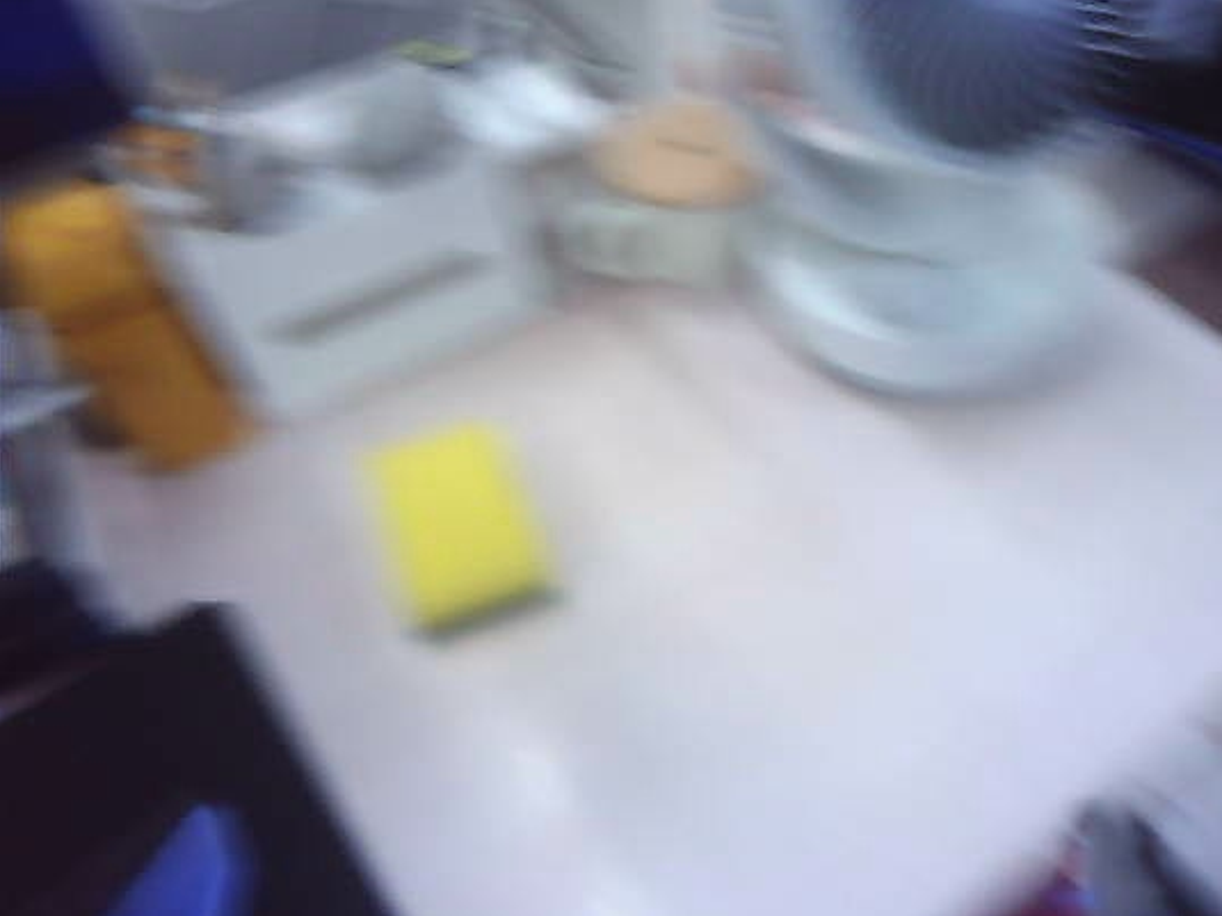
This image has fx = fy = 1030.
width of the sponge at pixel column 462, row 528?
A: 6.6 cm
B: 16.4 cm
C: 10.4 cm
A
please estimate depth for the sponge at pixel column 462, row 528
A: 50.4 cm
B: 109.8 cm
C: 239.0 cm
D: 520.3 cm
A
